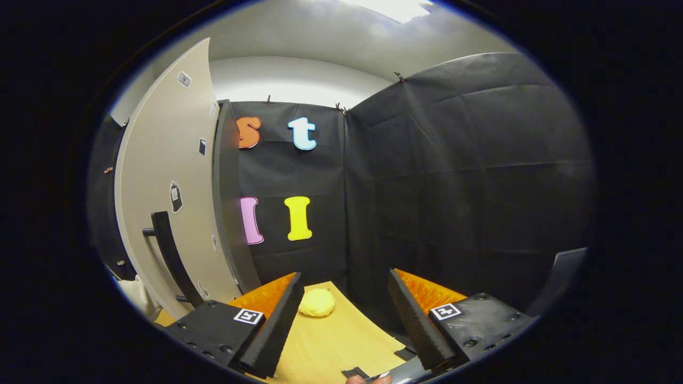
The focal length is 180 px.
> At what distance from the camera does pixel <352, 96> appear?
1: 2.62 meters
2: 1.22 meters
2
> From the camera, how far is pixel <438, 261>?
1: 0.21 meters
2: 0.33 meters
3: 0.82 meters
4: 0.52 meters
4
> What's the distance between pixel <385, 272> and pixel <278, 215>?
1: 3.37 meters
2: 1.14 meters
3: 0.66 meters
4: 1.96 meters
3
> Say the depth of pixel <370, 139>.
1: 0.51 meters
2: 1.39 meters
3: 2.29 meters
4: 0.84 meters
4
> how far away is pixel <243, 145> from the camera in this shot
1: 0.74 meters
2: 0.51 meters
1
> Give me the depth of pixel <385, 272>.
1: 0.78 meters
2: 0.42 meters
1
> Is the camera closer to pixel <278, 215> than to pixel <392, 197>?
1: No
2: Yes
1
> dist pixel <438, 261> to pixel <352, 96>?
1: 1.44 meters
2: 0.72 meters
1
